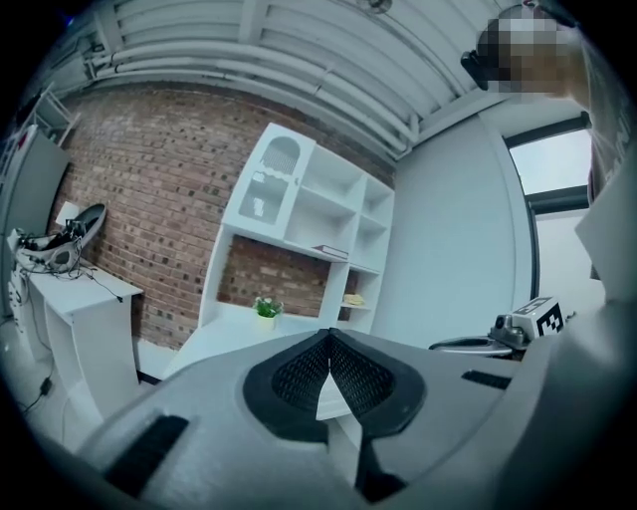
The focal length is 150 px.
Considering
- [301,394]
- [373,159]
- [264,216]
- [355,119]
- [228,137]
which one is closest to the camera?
[301,394]

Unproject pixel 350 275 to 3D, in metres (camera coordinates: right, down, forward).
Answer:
(0.233, 0.167, 1.213)

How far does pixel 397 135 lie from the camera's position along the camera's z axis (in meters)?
1.171

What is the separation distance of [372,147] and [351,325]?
1.787m

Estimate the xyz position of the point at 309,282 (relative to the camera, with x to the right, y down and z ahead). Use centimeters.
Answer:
(-9.8, 20.1, 109.1)

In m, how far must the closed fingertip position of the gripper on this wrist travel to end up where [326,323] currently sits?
0.876

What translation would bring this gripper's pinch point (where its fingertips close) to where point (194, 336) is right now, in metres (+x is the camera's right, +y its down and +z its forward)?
(-0.546, 0.289, 0.365)

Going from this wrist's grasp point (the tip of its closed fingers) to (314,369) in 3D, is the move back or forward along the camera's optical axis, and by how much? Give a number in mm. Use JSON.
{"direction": "back", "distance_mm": 28}

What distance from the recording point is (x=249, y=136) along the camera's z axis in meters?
0.916

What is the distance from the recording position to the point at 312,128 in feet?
3.712

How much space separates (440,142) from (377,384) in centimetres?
186.6

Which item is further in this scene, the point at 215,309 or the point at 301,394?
the point at 215,309

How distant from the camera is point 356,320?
1.048 m

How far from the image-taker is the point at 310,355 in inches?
3.17

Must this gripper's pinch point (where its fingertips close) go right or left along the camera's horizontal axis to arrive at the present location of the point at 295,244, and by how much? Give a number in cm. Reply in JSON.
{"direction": "left", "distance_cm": 14.6}

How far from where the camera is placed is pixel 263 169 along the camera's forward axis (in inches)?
26.40

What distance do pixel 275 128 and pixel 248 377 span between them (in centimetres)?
103.3

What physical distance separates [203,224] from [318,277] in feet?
2.892

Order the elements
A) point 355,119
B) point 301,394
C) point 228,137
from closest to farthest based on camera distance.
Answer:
point 301,394, point 228,137, point 355,119

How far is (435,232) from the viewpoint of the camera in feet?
3.289

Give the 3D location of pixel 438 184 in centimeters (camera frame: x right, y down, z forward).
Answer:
(99.0, -60.2, 102.9)

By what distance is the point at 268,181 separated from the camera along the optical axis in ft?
2.256

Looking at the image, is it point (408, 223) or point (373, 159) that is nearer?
point (408, 223)

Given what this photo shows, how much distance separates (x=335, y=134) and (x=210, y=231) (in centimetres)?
138.7

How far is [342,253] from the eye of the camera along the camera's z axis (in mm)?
853

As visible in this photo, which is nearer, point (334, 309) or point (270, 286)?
point (334, 309)
